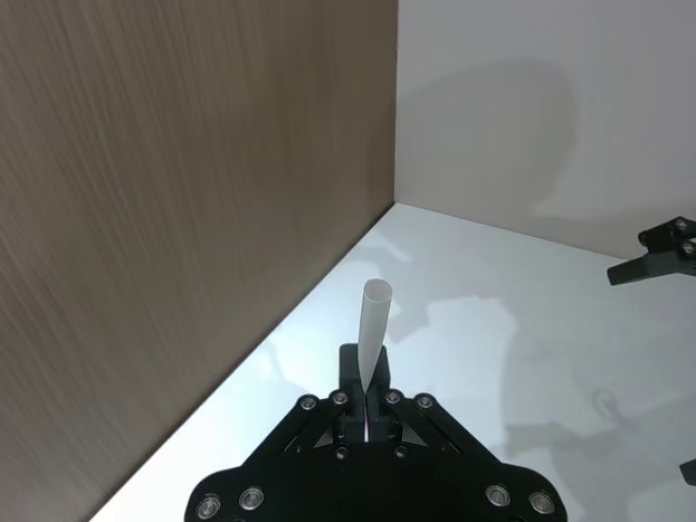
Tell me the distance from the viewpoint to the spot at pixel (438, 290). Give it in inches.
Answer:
about 24.9 inches
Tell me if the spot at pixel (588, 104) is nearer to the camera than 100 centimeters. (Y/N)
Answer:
Y
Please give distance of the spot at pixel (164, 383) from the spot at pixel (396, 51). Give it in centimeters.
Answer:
about 55.3 centimeters
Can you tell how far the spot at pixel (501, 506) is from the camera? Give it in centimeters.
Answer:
about 10.7 centimeters
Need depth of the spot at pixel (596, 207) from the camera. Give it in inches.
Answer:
about 25.6 inches
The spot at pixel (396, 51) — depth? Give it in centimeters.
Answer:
about 65.9 centimeters
